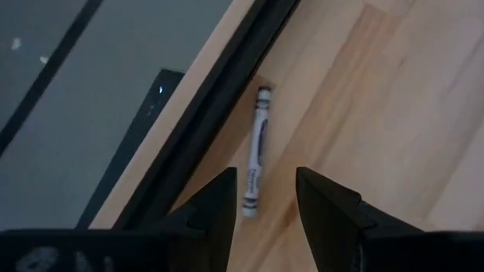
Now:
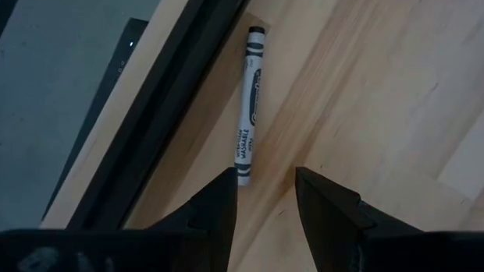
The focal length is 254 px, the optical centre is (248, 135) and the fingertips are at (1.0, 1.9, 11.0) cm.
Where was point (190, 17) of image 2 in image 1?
[217, 72]
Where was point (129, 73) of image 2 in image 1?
[166, 113]
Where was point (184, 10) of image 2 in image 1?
[213, 68]
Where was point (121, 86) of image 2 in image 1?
[158, 124]
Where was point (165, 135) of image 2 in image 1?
[187, 171]
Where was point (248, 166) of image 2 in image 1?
[255, 200]
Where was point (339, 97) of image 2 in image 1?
[334, 143]
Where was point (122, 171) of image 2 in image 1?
[150, 201]
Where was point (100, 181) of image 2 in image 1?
[132, 207]
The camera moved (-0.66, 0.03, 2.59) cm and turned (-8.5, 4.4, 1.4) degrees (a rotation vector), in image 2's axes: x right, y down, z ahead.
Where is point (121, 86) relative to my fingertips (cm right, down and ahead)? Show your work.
Match in image 1: (158, 124)
Lens distortion: small, but the shift is too small to rely on once the turn is undone
Depth by eye ≈ 11.9 cm
Right of the camera = (x − centre x) × depth / focal length = (121 − 248) × 11.9 / 254 = -6.0 cm
Down from the camera = (y − centre y) × depth / focal length = (86 − 135) × 11.9 / 254 = -2.3 cm
From the fingertips = (right, down, depth) − fingertips = (-6.0, -2.3, 11.9) − (1.0, 1.9, 11.0) = (-7.0, -4.2, 0.9) cm
Would the fingertips close on that exact spot? no
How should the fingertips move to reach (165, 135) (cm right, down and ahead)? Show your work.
Match in image 1: (187, 171)
Lens distortion: small
Corrected for the turn = (187, 171) rotated by (8.5, -4.4, -1.4) degrees = (167, 135)
Disparity in x = 167 − 165 = 2 px, too small to triangulate
Depth by eye ≈ 12.2 cm
Right of the camera = (x − centre x) × depth / focal length = (165 − 248) × 12.2 / 254 = -4.0 cm
Down from the camera = (y − centre y) × depth / focal length = (135 − 135) × 12.2 / 254 = 0.0 cm
From the fingertips = (right, down, depth) − fingertips = (-4.0, 0.0, 12.2) − (1.0, 1.9, 11.0) = (-5.0, -1.9, 1.2) cm
Would the fingertips close on that exact spot? no
